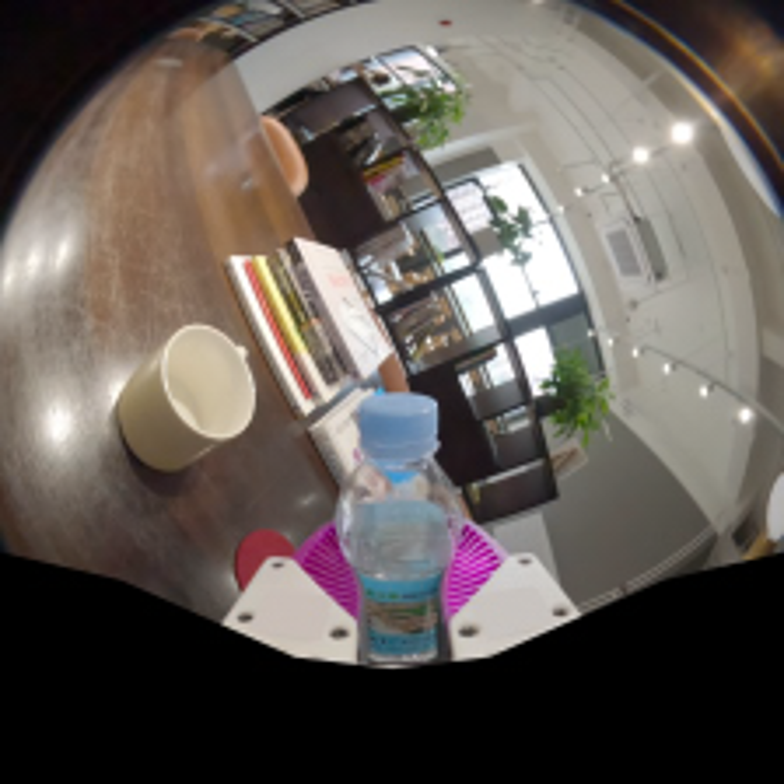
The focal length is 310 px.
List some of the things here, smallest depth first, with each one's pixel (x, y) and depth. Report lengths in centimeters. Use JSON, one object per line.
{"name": "cream ceramic mug", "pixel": [194, 393], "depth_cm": 22.9}
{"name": "book", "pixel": [299, 397], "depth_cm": 38.8}
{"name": "book", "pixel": [309, 327], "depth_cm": 40.9}
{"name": "book", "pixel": [337, 439], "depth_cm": 41.1}
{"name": "book", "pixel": [323, 390], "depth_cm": 41.7}
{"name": "book", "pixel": [323, 274], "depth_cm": 44.9}
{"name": "green potted plant", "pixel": [509, 229], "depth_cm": 145.7}
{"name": "green potted plant", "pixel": [575, 400], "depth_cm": 159.4}

